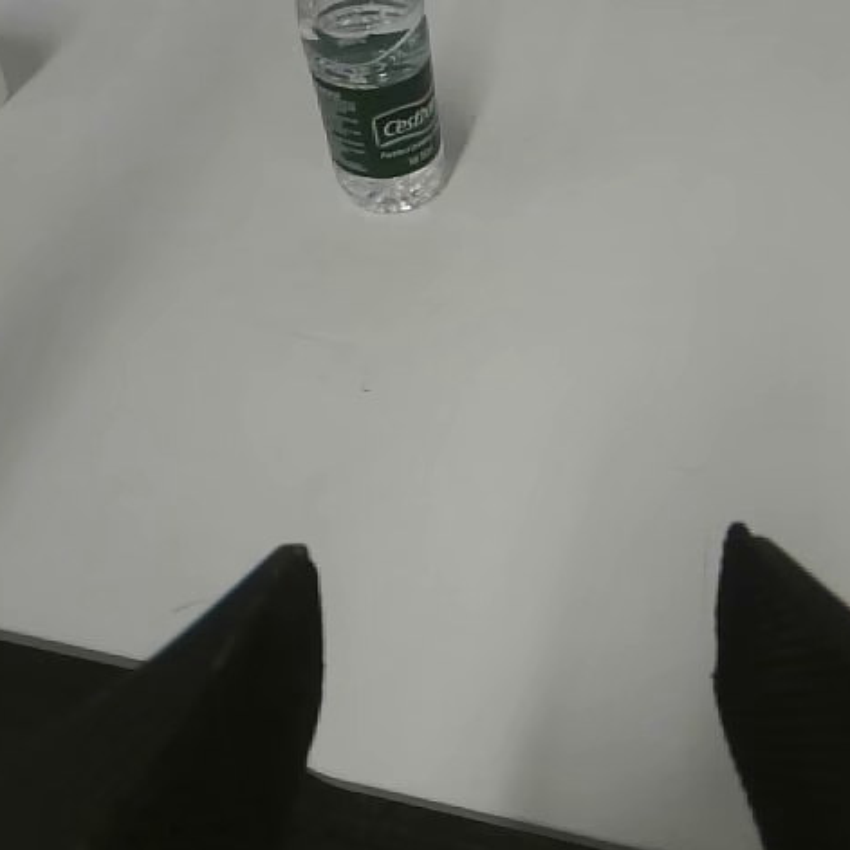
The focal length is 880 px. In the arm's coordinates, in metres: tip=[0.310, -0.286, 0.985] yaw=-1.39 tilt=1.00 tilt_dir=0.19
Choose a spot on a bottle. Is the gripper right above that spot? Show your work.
Bottle: at (378, 103)
Where the gripper would land: (523, 817)
Offset right in the image ≈ -0.063 m
Offset up in the image ≈ 0.309 m
Image right, in the arm's axes = (cos(yaw), sin(yaw)) = (cos(-1.39), sin(-1.39)) = (0.180, -0.984)
Image up, in the arm's axes = (-sin(yaw), cos(yaw)) = (0.984, 0.180)
Move = offset right × image right + offset up × image up = -0.063 × (0.180, -0.984) + 0.309 × (0.984, 0.180) = (0.293, 0.118) m
Target = tip + move = (0.310, -0.286) + (0.293, 0.118) = (0.603, -0.168) m
Length of the move = √(0.293² + 0.118²) = 0.316 m
Lined up (within 0.02 m)? 0.316 ≥ 0.02, so no
